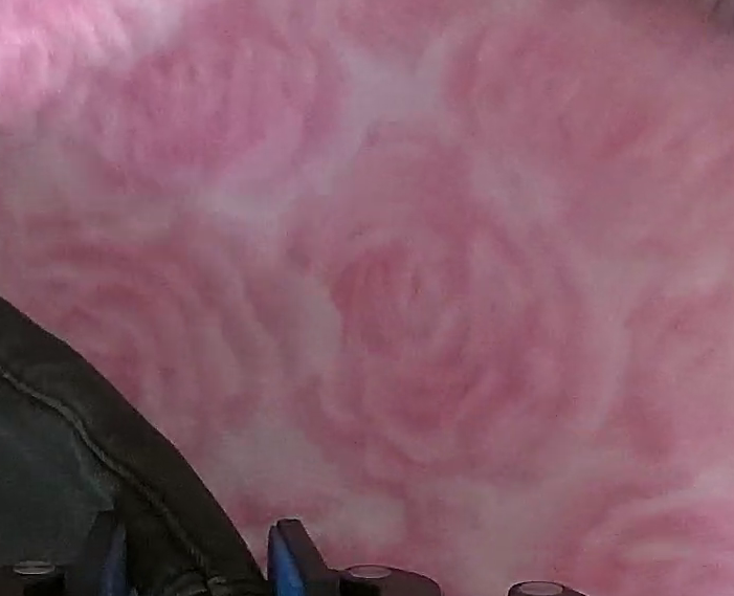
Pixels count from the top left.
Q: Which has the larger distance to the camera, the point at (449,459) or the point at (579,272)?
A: The point at (579,272)
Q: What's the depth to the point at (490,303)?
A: Approximately 26.8 cm
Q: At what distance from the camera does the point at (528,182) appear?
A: Approximately 30.1 cm
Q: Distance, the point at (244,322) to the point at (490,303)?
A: Approximately 8.4 cm
